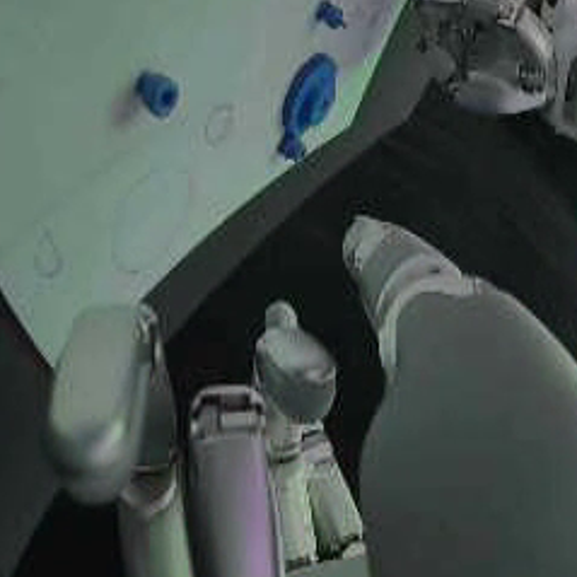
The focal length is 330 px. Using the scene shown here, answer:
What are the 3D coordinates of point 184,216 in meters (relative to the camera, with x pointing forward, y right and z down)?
(0.239, -0.076, -0.043)

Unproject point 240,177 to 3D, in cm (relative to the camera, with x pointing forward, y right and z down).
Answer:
(28.1, -4.3, -7.6)

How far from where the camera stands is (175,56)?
144mm

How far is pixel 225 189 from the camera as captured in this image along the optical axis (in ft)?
0.893

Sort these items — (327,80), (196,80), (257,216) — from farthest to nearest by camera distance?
1. (257,216)
2. (327,80)
3. (196,80)

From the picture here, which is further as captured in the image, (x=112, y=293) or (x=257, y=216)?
(x=257, y=216)

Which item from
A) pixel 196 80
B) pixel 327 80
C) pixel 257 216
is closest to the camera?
pixel 196 80

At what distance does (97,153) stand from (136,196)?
45mm

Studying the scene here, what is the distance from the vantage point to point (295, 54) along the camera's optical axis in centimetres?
23.3

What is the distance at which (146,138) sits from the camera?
161 mm

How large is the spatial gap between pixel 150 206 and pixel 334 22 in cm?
16.1

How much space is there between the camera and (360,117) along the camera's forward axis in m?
0.477

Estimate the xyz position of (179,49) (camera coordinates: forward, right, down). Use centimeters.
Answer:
(14.3, -5.5, -9.1)

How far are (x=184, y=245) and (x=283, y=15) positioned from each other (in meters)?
0.151

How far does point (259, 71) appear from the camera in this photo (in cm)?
21.2

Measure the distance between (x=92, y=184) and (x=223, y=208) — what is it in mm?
148

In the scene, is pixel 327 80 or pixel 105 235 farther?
pixel 327 80

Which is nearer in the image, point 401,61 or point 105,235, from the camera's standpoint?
point 105,235

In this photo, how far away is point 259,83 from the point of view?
0.721ft

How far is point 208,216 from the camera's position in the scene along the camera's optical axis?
0.272 metres

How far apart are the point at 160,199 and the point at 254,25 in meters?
0.099

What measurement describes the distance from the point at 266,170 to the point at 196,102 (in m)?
0.139

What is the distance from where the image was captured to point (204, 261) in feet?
1.089
